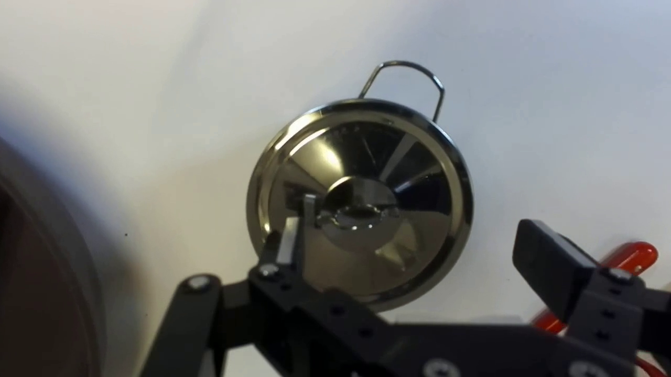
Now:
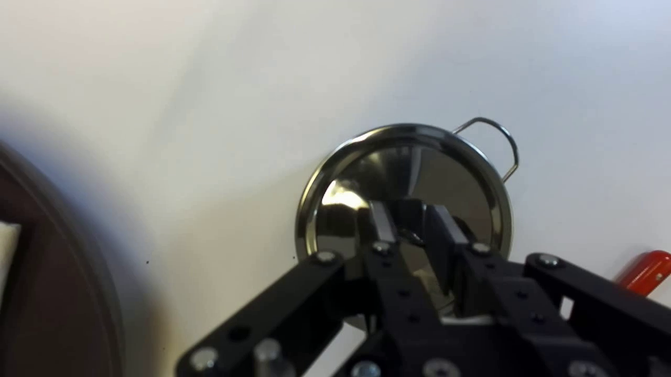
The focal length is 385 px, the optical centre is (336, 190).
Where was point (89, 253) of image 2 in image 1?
[59, 229]
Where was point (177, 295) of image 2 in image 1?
[156, 265]
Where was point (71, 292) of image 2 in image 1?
[52, 259]
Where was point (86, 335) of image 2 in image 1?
[70, 299]
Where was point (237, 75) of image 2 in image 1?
[210, 43]
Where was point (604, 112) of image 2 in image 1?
[605, 95]
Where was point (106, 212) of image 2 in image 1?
[80, 183]
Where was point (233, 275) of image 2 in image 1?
[210, 248]
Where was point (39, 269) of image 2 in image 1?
[18, 236]
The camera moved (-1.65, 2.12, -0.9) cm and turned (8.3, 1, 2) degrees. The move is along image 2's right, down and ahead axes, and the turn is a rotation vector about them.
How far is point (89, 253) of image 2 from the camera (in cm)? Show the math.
Match in image 1: (59, 229)
Lens distortion: small
With the camera's turn undone = (59, 229) rotated by (-8.3, -1, -2) degrees = (43, 298)
Shift in x = 43 - 89 = -46 px
Pixels from centre = 43 - 336 = -293 px
Depth = (focal length * move right - pixels from centre * move ahead) / shift = (385 * (-1.65) - (-293) * (-0.9)) / (-46) = (-635.25 - 263.7) / (-46) = -898.95 / (-46) = 19.5 cm
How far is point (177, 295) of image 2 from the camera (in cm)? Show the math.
Match in image 1: (156, 265)
Lens distortion: small
With the camera's turn undone = (156, 265) rotated by (-8.3, -1, -2) degrees = (144, 333)
Shift in y = 333 - 295 = 38 px
Pixels from centre = 333 - 190 = 143 px
Depth = (focal length * move down - pixels from centre * move ahead) / shift = (385 * 2.12 - 143 * (-0.9)) / 38 = (816.2 - (-128.7)) / 38 = 944.9 / 38 = 24.9 cm
